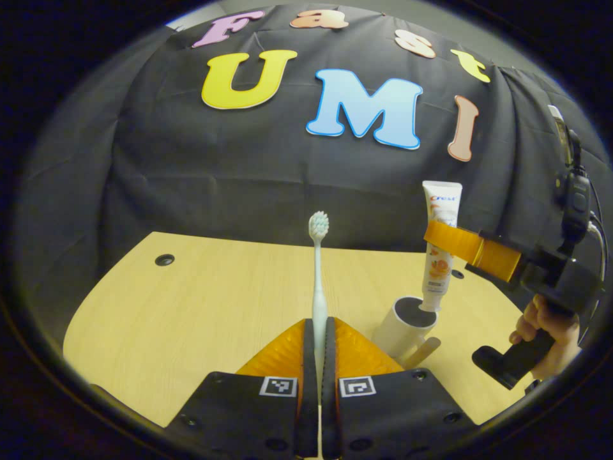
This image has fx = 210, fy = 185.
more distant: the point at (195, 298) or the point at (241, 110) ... the point at (241, 110)
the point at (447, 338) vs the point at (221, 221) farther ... the point at (221, 221)
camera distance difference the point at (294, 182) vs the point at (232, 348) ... 16 in
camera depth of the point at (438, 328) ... 14 in
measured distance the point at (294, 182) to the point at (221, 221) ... 13 in
